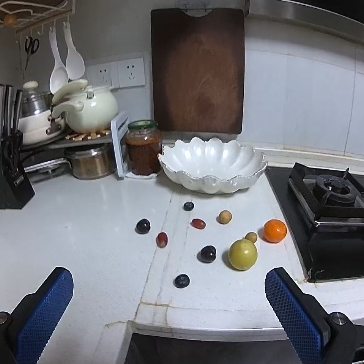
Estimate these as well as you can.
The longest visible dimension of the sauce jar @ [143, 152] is 16 cm.
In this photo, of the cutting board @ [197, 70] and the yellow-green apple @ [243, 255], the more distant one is the cutting board.
